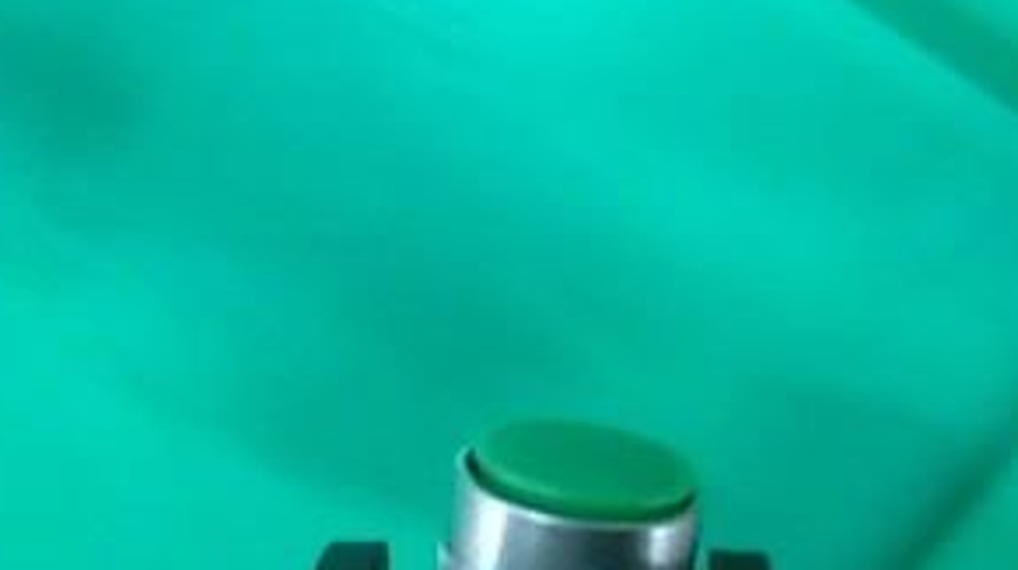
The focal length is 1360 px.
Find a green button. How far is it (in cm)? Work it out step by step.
Location: (592, 473)
Edges: (472, 460), (695, 483)
Apparent span = sqrt((695 - 472)^2 + (483 - 460)^2) = 224 px
Real span ≈ 2.4 cm
Depth = focal length * real span / apparent span = 1360 * 2.4 / 224 = 14.6 cm
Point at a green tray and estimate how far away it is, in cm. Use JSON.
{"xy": [421, 54], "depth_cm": 21.4}
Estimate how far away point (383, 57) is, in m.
0.215
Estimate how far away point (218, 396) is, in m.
0.234
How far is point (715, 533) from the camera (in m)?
0.226
